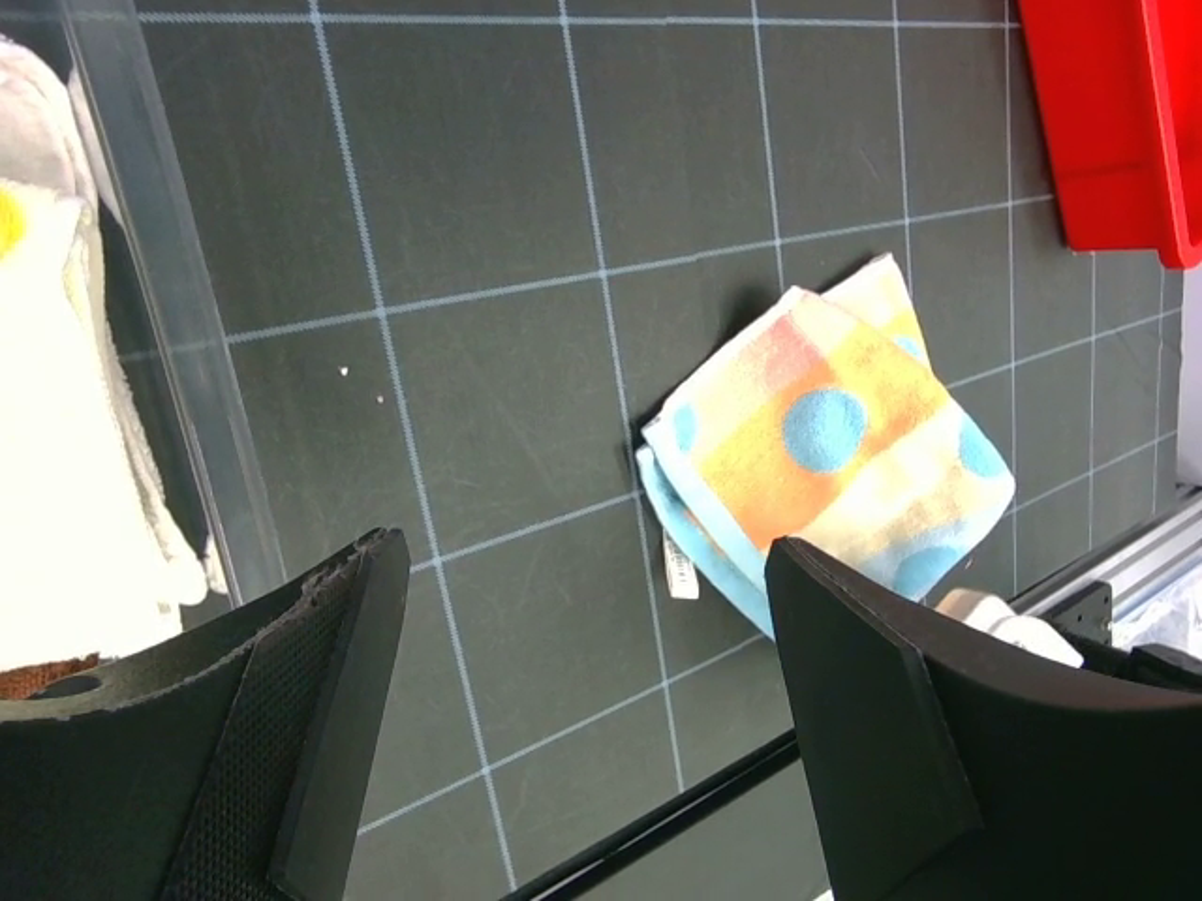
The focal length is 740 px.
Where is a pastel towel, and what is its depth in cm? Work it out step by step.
Position in the image: (819, 432)
Endpoints: (676, 541), (946, 394)
Size in the image = sqrt((946 - 676)^2 + (541 - 394)^2) = 307 px
True size ≈ 15.8 cm
Depth = focal length * true size / size in the image = 740 * 15.8 / 307 = 38.1 cm
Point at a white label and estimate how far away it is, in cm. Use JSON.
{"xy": [682, 573], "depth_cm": 38.7}
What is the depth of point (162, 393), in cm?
26.2
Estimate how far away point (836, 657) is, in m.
0.107
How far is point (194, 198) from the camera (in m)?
0.258
